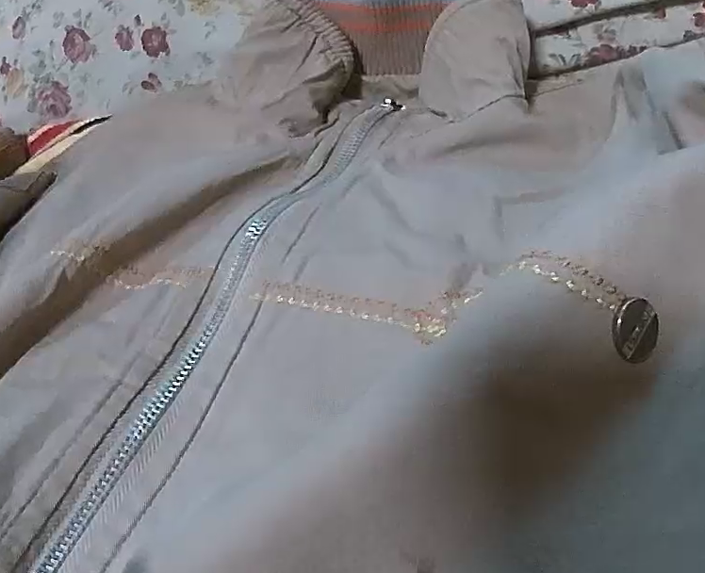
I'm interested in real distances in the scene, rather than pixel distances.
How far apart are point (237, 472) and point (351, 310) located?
0.198 ft

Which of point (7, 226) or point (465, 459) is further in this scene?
point (7, 226)

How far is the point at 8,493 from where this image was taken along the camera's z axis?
0.131 meters

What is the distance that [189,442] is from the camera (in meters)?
0.149

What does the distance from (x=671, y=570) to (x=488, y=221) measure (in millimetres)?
129

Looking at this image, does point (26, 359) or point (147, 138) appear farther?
point (147, 138)

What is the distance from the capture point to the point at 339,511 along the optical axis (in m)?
0.103

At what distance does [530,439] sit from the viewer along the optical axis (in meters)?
0.113

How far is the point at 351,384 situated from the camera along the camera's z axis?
15.4 centimetres

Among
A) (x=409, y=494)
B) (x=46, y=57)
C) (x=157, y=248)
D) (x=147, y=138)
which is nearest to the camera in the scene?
(x=409, y=494)

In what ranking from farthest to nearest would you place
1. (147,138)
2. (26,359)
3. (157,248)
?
(147,138)
(157,248)
(26,359)

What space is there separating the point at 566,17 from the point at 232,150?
19.5 centimetres

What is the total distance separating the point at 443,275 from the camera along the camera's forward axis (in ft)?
0.582

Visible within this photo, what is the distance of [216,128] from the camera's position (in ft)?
0.913

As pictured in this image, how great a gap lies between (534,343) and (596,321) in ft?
0.056

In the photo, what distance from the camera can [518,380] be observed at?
0.375 feet

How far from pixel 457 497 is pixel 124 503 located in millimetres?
86

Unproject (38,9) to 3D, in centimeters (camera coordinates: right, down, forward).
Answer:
(-22.3, -22.4, 35.9)

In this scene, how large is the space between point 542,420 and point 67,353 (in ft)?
0.476

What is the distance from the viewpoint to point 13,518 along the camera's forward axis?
0.125 m

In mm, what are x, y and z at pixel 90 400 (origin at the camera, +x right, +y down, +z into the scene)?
(-78, 32, 159)

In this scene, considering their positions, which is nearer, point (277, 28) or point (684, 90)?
point (684, 90)

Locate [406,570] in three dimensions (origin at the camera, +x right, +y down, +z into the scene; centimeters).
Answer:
(1.1, 5.4, 10.1)
